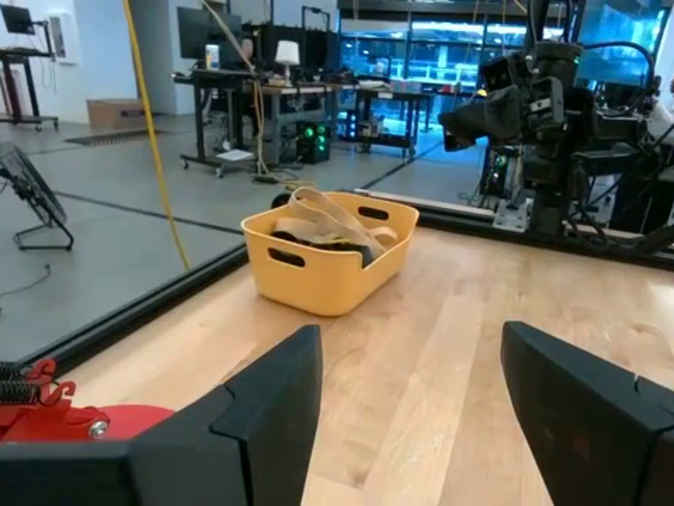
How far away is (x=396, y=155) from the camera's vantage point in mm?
5396

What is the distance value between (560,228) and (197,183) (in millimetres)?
3891

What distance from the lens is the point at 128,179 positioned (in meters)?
4.207

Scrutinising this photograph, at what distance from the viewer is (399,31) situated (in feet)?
15.338

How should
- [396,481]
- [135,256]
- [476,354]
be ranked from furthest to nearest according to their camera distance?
[135,256] > [476,354] > [396,481]

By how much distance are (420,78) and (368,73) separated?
561 millimetres

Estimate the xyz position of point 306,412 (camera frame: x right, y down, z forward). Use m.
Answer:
(-0.006, 0.031, 0.087)

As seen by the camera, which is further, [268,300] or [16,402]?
[268,300]

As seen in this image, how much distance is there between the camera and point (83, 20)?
220.51 inches

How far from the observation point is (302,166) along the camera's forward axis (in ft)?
16.143

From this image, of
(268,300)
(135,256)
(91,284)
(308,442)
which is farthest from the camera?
(135,256)

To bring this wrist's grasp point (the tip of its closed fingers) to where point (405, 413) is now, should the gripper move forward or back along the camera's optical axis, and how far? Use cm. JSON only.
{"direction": "forward", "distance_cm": 22.5}

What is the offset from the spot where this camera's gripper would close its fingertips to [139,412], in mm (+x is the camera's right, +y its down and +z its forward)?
(-141, 80, 183)

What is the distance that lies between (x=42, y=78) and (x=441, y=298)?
6552 mm

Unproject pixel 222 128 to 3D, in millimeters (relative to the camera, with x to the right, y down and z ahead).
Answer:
(-1291, -1412, 5274)

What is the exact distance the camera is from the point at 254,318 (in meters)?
0.454

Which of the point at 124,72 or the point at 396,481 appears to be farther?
the point at 124,72

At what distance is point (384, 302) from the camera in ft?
1.634

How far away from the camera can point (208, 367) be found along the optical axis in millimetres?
378

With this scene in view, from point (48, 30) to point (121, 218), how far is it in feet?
11.734

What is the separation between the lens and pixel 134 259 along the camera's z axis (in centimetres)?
260.2

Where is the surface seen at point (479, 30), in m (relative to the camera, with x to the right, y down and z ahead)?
(1.434, -2.235, 4.475)

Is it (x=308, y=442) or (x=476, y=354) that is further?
(x=476, y=354)

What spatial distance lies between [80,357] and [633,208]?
3.794 ft

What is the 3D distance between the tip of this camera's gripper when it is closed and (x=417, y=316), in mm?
371

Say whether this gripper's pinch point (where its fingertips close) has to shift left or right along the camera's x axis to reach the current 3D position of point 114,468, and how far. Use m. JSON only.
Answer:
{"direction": "left", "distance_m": 0.035}

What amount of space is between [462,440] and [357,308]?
198 millimetres
